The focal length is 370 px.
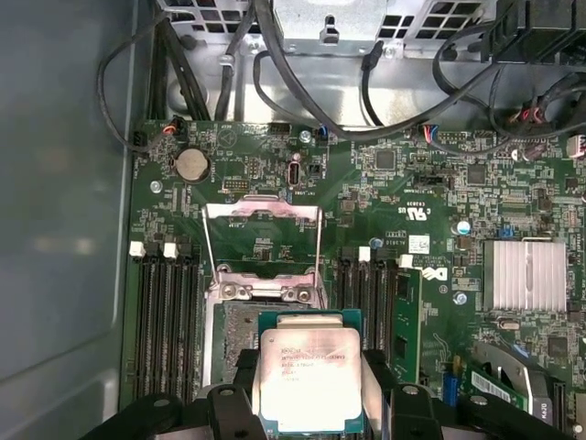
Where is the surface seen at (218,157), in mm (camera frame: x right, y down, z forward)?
(-47, -43, 234)

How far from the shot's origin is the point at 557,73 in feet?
0.727

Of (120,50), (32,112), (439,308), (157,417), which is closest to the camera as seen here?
(157,417)

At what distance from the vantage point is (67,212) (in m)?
0.174

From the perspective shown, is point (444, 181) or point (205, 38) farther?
point (205, 38)

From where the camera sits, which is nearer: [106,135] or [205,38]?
[106,135]

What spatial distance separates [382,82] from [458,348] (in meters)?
0.181

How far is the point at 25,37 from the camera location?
141 millimetres

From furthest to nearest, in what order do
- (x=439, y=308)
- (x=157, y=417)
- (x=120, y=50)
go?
(x=439, y=308) > (x=120, y=50) > (x=157, y=417)

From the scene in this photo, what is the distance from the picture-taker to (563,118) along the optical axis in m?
0.236

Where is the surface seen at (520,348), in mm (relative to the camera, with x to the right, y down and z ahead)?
(142, 77, 223)

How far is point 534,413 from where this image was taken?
6.06 inches

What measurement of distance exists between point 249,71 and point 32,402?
0.731 ft

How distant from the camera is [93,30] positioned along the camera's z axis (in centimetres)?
18.9

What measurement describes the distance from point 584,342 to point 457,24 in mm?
213

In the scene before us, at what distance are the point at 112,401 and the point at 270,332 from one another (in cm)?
13.7

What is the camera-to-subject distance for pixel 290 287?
0.222m

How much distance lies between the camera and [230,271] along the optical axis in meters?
0.228

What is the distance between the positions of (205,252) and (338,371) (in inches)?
4.59

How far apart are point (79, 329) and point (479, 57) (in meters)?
0.302

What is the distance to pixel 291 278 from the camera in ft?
0.726

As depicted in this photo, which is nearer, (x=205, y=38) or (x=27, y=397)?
(x=27, y=397)

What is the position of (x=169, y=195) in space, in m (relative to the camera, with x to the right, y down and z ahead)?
(-0.078, -0.018, 0.233)
